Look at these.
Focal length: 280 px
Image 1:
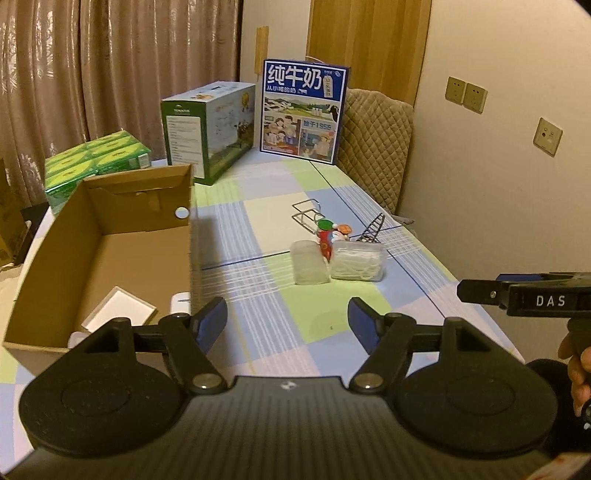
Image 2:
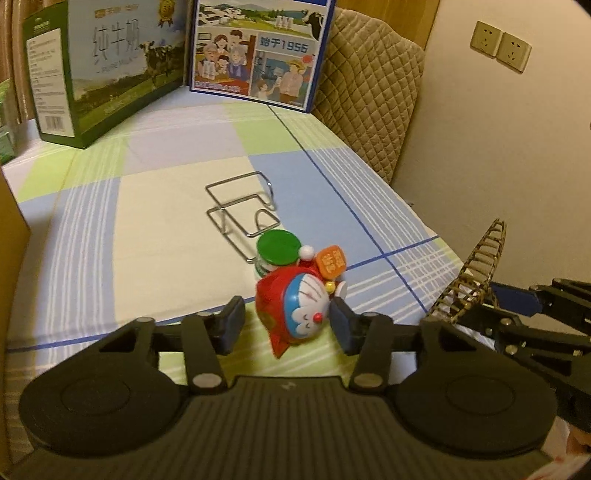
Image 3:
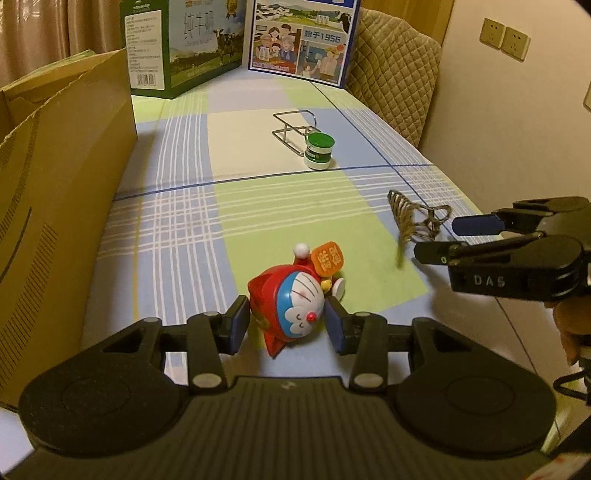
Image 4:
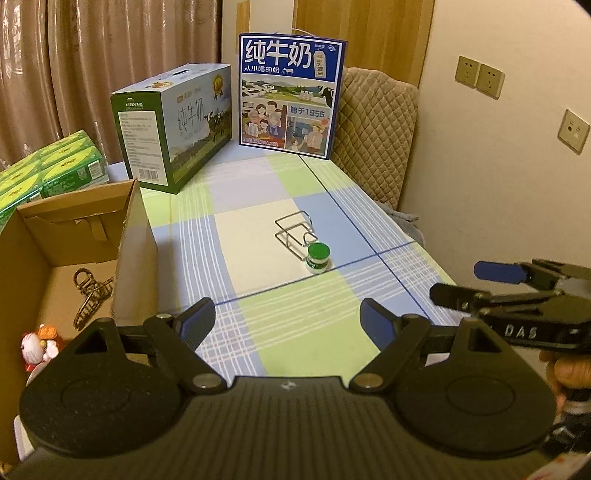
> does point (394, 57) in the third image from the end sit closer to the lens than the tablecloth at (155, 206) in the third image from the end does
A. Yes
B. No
B
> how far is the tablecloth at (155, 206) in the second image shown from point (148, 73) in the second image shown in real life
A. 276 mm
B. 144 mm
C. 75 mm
A
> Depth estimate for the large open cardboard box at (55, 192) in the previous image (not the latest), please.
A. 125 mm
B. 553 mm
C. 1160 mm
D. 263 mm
A
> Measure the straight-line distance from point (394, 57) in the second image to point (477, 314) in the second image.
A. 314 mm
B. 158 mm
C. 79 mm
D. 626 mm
D
